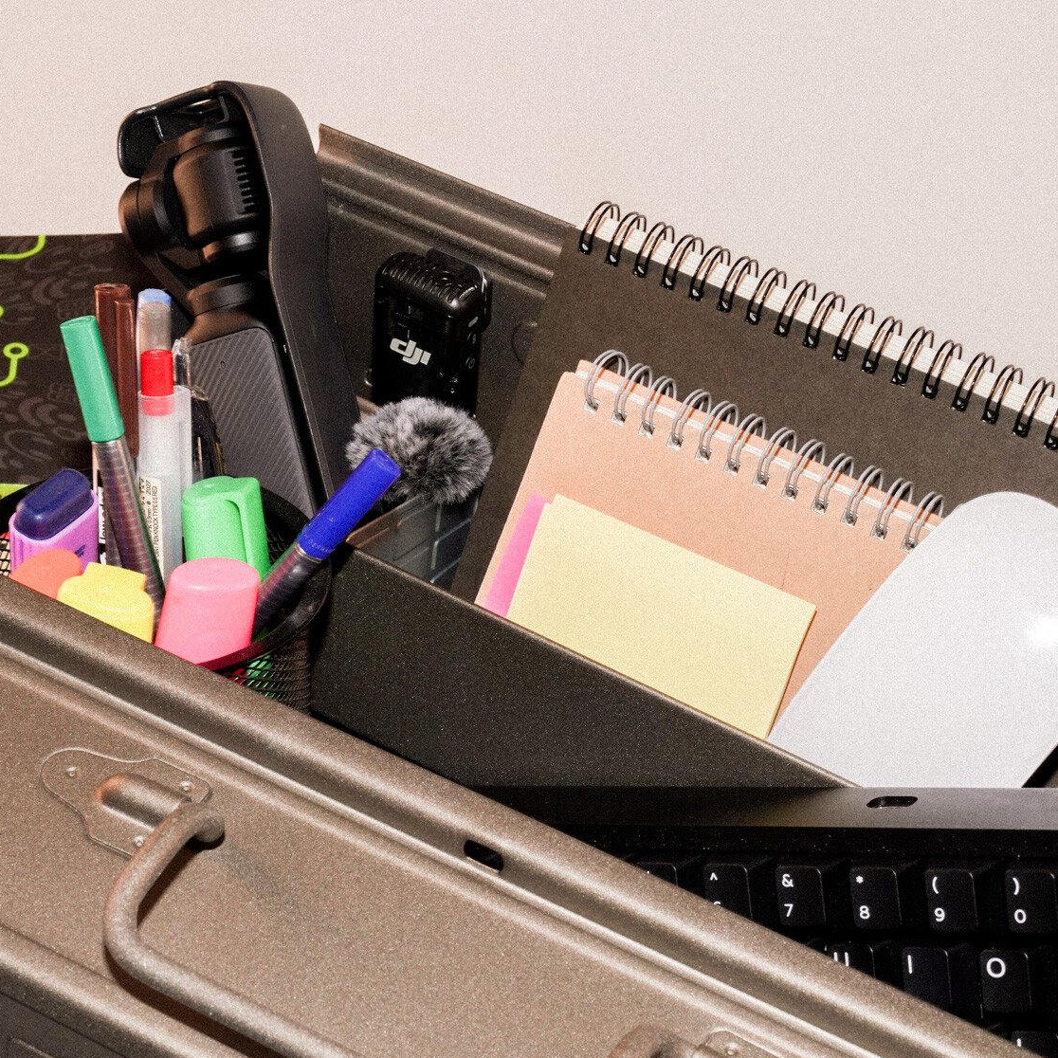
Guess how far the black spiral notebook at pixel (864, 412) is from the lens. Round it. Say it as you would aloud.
Fifty-nine centimetres.

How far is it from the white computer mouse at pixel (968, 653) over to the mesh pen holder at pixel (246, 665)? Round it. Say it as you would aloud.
Sixteen centimetres.

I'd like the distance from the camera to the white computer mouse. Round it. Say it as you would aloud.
Fifty-six centimetres.

